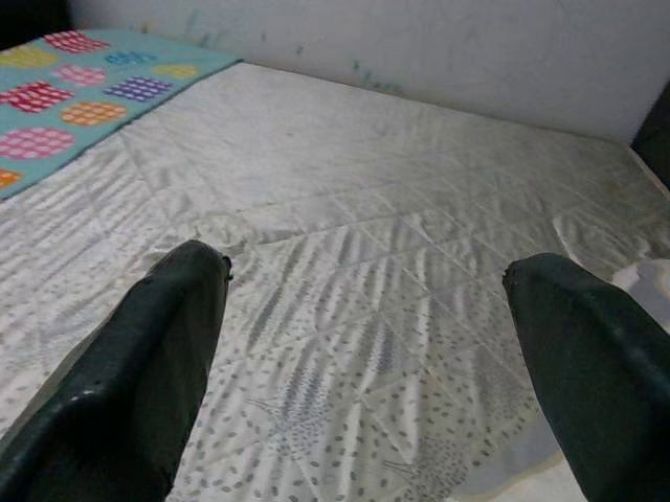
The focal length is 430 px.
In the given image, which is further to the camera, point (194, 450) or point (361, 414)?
point (361, 414)

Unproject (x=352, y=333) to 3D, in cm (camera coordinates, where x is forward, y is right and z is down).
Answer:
(55.3, 2.1, 10.9)

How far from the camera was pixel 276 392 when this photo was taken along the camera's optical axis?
1.549ft

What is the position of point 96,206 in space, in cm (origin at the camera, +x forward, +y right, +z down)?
(68.5, -38.9, -7.0)

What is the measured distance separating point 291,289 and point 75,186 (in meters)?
0.431

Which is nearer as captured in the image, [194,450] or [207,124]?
[194,450]

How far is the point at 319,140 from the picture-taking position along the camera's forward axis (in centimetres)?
97.8

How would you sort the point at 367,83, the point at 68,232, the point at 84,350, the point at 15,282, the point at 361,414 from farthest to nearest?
the point at 367,83, the point at 68,232, the point at 15,282, the point at 361,414, the point at 84,350

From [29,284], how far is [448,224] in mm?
659

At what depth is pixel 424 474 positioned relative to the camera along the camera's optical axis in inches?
16.81

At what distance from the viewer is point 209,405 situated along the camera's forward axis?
1.472ft

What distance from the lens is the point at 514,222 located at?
0.831 meters

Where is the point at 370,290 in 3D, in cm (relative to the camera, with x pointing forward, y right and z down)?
(62.0, 5.0, 6.0)

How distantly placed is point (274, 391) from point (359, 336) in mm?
135

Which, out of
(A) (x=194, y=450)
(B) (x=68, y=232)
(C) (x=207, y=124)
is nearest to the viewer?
(A) (x=194, y=450)

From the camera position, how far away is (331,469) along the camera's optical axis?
0.417 meters

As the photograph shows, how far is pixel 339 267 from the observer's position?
0.649m

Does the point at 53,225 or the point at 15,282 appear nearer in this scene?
the point at 15,282

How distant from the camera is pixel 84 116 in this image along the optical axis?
0.910 m

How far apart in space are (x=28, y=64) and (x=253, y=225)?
840 millimetres

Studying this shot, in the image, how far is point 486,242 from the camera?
30.13 inches

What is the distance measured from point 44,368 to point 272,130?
690mm

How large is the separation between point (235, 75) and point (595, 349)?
1313 mm
